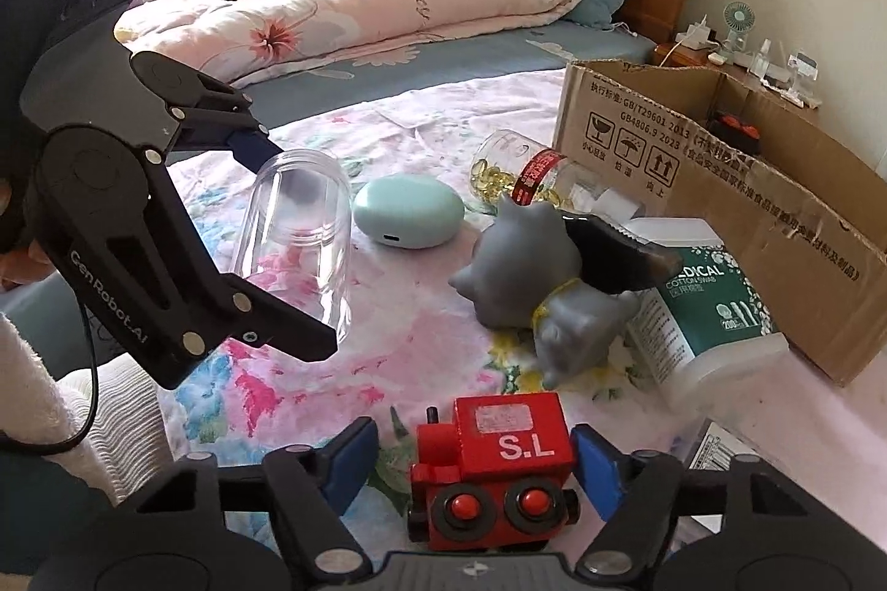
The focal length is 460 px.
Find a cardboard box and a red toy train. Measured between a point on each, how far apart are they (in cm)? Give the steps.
Cardboard box: at (826, 239), depth ≈ 17.3 cm
Red toy train: at (488, 477), depth ≈ 12.0 cm
Difference in the image plane ≈ 18.7 cm
Depth difference = 17.3 - 12.0 = 5.3 cm
Distance = √(difference in the image plane² + depth difference²) = √(18.7² + 5.3²) = 19.4 cm
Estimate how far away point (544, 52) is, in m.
0.804
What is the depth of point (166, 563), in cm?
4.7
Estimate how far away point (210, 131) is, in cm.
16.5
